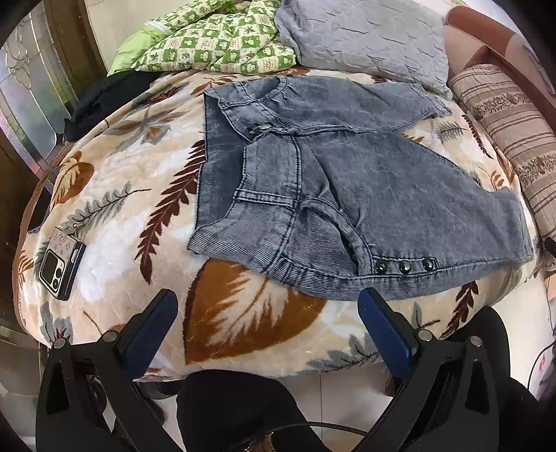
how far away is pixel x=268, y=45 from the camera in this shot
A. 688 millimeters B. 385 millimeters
B
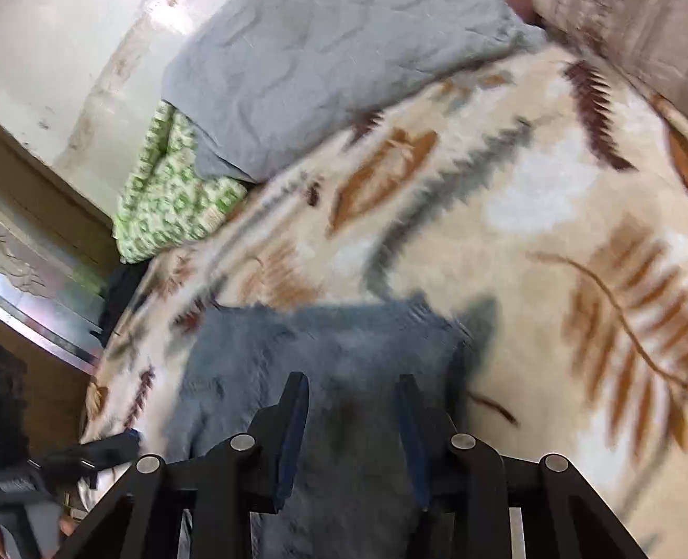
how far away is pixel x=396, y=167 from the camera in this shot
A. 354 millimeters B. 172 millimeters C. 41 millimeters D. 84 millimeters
A
